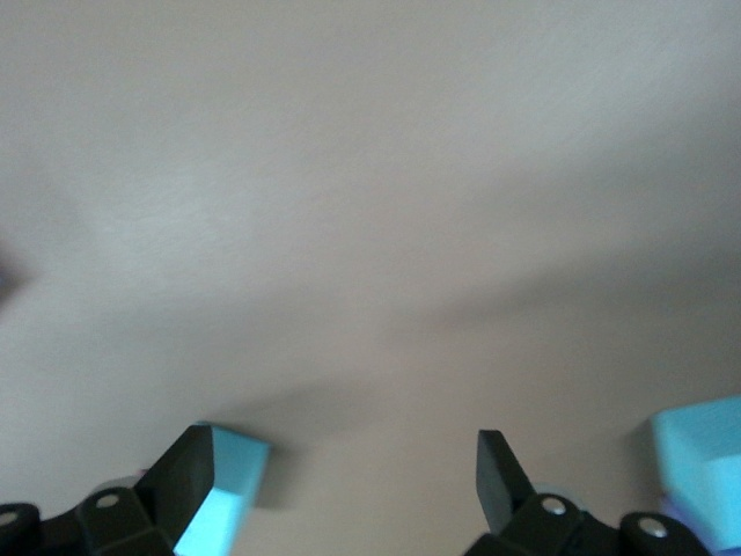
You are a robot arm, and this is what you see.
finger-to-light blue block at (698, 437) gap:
24.6 cm
